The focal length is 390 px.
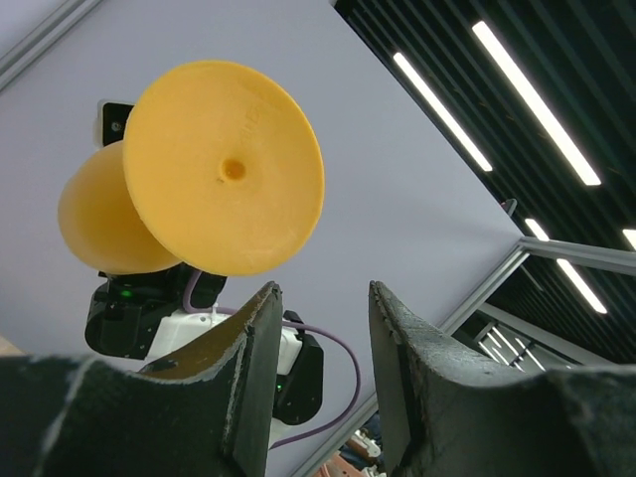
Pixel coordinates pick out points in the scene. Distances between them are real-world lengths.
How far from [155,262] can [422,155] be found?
2.505 ft

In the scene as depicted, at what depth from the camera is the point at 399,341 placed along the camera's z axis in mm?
88

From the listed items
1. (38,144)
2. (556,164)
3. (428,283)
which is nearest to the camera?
(38,144)

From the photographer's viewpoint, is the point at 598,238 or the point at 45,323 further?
the point at 598,238

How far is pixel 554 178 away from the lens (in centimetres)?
266.0

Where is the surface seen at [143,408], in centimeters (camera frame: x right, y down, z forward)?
(-2.0, 1.9, 4.4)

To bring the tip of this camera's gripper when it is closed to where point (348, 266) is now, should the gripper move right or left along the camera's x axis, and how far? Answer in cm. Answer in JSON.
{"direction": "right", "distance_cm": 5.6}

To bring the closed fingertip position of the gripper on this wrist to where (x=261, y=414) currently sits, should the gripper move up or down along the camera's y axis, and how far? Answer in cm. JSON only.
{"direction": "down", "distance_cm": 2.6}

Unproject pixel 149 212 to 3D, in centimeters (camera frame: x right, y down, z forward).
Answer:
(-5.2, -0.8, 11.7)

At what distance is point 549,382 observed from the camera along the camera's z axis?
3.3 cm

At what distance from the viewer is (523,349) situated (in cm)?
455.2

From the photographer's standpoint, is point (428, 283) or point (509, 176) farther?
point (509, 176)

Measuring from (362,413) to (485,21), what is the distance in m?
2.087

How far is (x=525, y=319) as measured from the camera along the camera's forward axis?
4722mm

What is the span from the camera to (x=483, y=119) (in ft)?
9.174

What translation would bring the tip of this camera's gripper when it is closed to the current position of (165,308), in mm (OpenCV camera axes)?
(-165, 53, 253)

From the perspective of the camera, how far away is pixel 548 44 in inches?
75.41

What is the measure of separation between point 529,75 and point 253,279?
2.085 meters

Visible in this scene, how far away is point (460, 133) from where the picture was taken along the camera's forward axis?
3167 millimetres

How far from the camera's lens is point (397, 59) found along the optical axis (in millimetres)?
2971

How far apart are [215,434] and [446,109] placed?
339.4 cm

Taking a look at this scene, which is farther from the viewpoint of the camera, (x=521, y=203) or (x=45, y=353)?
(x=521, y=203)

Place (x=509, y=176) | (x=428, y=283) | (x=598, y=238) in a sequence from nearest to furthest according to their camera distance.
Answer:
(x=428, y=283)
(x=598, y=238)
(x=509, y=176)

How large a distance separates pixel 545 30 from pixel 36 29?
2120 millimetres

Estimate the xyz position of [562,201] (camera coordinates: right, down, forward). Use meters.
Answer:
(1.719, -0.272, 2.756)

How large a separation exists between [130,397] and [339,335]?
88.4cm

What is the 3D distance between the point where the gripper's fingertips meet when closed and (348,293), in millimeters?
753
